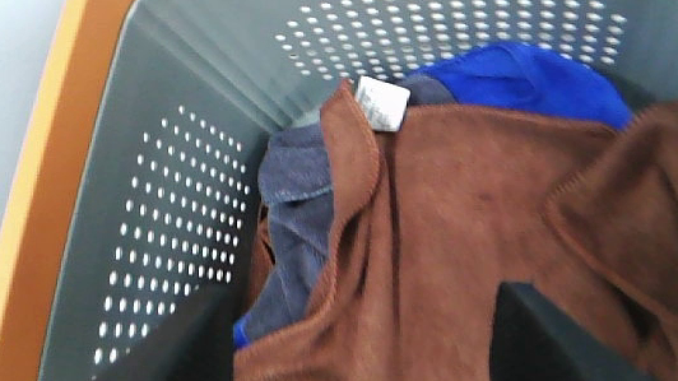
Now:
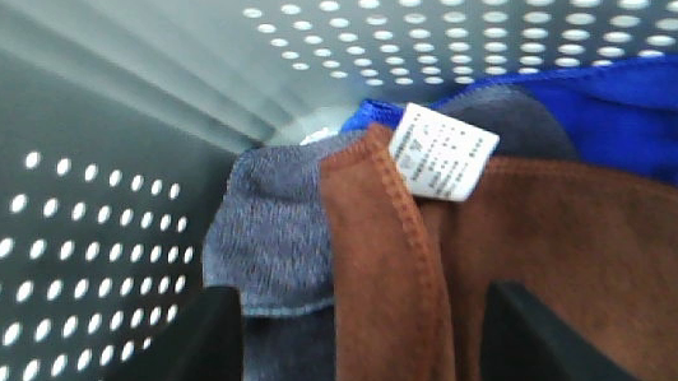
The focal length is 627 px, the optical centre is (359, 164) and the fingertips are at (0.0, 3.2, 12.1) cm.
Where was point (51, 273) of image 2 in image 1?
[187, 172]
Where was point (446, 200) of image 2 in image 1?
[388, 131]
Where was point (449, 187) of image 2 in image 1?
[388, 122]
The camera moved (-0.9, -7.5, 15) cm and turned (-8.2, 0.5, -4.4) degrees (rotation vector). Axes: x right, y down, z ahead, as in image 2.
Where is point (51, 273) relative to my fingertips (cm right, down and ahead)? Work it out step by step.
In image 1: (187, 172)
Lens distortion: small
With the camera's turn undone = (187, 172) rotated by (8.2, -0.5, 4.4) degrees = (183, 68)
Parallax in y = 68 − 273 = -205 px
Pixels from centre = 68 − 164 = -96 px
Depth = (focal length × move down − pixels from centre × move ahead) ÷ parallax = (627 × (-7.5) − (-96) × 15) ÷ (-205) = (-4702.5 − (-1440)) ÷ (-205) = -3262.5 ÷ (-205) = 15.9 cm
Right of the camera = (x − centre x) × depth ÷ focal length = (51 − 359) × 15.9 ÷ 627 = -7.8 cm
Down from the camera = (y − centre y) × depth ÷ focal length = (273 − 164) × 15.9 ÷ 627 = 2.8 cm
Offset = (right, down, depth) − fingertips = (-7.8, 2.8, 15.9) − (0.0, 3.2, 12.1) = (-7.8, -0.4, 3.8) cm
Would closing now pinch that exact spot? no
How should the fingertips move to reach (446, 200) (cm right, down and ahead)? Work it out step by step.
In image 1: (388, 131)
Lens distortion: small
With the camera's turn undone = (388, 131) rotated by (8.2, -0.5, 4.4) degrees = (389, 42)
Parallax in y = 42 − 200 = -158 px
Pixels from centre = 42 − 164 = -122 px
Depth = (focal length × move down − pixels from centre × move ahead) ÷ parallax = (627 × (-7.5) − (-122) × 15) ÷ (-158) = (-4702.5 − (-1830)) ÷ (-158) = -2872.5 ÷ (-158) = 18.2 cm
Right of the camera = (x − centre x) × depth ÷ focal length = (446 − 359) × 18.2 ÷ 627 = 2.5 cm
Down from the camera = (y − centre y) × depth ÷ focal length = (200 − 164) × 18.2 ÷ 627 = 1.0 cm
Offset = (right, down, depth) − fingertips = (2.5, 1.0, 18.2) − (0.0, 3.2, 12.1) = (2.5, -2.2, 6.1) cm
Would closing now pinch that exact spot? no
